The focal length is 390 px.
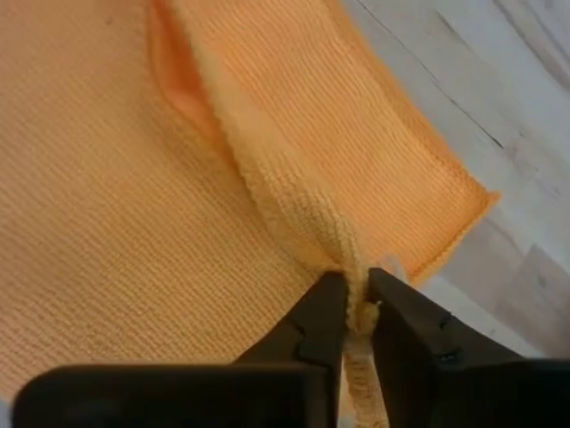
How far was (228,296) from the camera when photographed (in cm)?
13.8

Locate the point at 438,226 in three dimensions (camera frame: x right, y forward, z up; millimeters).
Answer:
(68, 164, -5)

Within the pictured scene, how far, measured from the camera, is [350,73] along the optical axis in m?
0.14

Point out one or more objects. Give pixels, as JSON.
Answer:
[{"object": "orange towel", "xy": [339, 257]}]

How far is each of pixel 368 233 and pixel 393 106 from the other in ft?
0.17

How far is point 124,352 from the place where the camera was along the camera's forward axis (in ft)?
0.43

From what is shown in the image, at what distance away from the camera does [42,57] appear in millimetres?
117

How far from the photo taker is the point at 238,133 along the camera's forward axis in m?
0.13

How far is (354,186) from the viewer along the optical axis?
15.1 centimetres

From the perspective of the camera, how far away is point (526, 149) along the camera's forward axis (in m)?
0.18

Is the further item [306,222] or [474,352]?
[306,222]

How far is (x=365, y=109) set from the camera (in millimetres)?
149

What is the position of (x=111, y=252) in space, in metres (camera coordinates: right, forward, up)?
(-0.055, 0.127, -0.012)

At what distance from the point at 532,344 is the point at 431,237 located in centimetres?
9.8

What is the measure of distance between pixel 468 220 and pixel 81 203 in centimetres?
15.2

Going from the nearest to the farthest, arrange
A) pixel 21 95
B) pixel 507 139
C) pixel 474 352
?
pixel 474 352 < pixel 21 95 < pixel 507 139

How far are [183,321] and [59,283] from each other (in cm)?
4.0

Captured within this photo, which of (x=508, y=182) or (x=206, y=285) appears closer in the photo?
(x=206, y=285)
